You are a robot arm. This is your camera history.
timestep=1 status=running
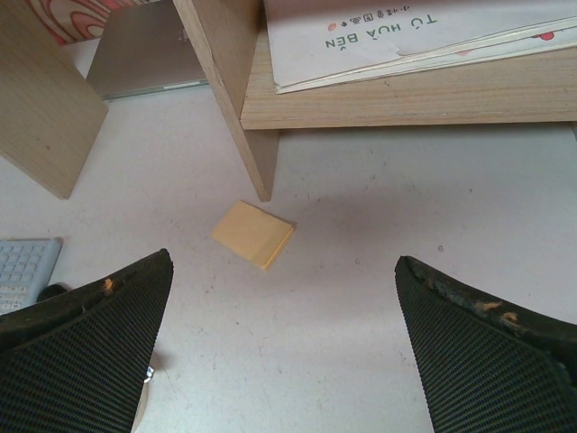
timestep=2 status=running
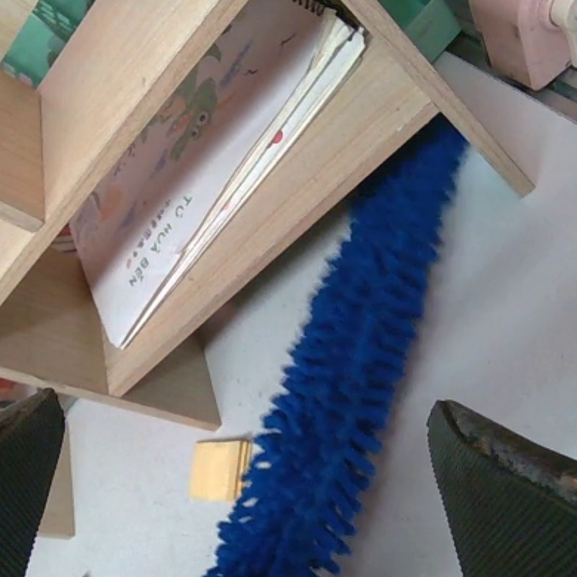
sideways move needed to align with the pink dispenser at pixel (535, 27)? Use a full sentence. I need to move sideways to line up with the pink dispenser at pixel (535, 27), and the move is 184 mm right.
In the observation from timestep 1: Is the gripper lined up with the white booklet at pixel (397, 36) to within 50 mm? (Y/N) N
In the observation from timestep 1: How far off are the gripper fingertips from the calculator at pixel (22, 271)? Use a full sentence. The Euclidean distance from the gripper fingertips to the calculator at pixel (22, 271) is 356 mm.
